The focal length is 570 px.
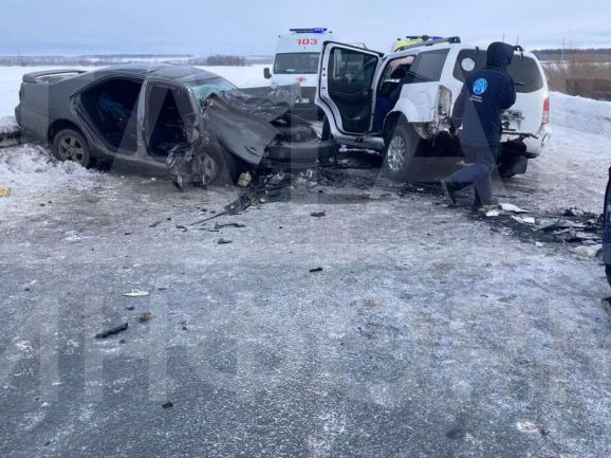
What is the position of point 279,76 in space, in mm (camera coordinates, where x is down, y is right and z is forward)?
(-4166, -705, 15579)

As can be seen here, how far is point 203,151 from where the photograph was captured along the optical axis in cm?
804

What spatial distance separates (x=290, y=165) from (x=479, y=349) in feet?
16.5

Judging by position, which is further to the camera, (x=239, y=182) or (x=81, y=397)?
(x=239, y=182)

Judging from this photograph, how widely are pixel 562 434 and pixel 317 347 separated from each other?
1564 millimetres

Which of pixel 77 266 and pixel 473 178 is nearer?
pixel 77 266

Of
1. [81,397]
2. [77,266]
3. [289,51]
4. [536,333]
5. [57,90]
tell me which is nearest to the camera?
[81,397]

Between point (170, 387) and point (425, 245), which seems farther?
point (425, 245)

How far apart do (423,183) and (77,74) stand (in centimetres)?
588

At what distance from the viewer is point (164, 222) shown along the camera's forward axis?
21.9 feet

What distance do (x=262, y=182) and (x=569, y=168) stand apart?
570 centimetres

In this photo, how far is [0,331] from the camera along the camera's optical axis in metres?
4.07

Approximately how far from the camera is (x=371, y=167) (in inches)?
386

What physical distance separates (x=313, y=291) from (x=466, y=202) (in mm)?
3629

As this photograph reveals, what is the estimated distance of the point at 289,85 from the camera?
14.9m

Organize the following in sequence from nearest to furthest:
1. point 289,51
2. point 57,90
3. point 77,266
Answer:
point 77,266 < point 57,90 < point 289,51

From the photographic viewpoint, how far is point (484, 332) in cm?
401

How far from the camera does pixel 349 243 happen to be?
5935 millimetres

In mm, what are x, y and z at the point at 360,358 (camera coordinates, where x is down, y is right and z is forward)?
(840, 362, 3703)

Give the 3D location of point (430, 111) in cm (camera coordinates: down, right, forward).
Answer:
(-159, 170, 768)

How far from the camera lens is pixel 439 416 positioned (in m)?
3.10

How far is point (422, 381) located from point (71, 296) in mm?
2884

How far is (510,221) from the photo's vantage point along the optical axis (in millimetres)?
6609
